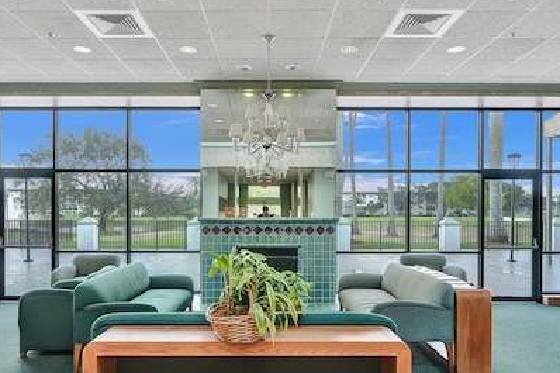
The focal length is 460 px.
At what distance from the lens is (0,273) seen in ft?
23.3

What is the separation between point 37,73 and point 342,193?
4828mm

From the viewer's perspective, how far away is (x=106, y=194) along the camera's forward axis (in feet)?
24.3

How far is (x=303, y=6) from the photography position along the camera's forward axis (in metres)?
4.41

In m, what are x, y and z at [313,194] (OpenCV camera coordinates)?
(0.48, 0.14, 6.79)

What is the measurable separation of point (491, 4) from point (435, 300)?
9.14 ft

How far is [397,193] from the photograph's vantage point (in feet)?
24.9

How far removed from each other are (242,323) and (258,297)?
17cm

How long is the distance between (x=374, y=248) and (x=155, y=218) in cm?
364

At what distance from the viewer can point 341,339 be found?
2316mm

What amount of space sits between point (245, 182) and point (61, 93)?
301 centimetres

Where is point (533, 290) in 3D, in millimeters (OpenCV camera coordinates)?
(4075, 1689, 7383)

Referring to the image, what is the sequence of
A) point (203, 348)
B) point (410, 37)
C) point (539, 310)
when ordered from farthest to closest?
point (539, 310) → point (410, 37) → point (203, 348)

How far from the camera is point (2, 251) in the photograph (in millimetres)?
7123

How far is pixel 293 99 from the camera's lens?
6.74 metres

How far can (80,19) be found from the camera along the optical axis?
464 cm

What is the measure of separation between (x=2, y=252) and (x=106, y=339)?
6.03 meters

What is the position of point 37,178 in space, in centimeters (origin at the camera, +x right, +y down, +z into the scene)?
(-392, -13, 728)

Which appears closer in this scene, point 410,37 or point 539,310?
point 410,37

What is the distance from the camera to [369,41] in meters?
5.31

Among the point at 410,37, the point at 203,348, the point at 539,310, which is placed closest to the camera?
the point at 203,348

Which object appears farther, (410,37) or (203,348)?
(410,37)

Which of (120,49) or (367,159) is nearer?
(120,49)
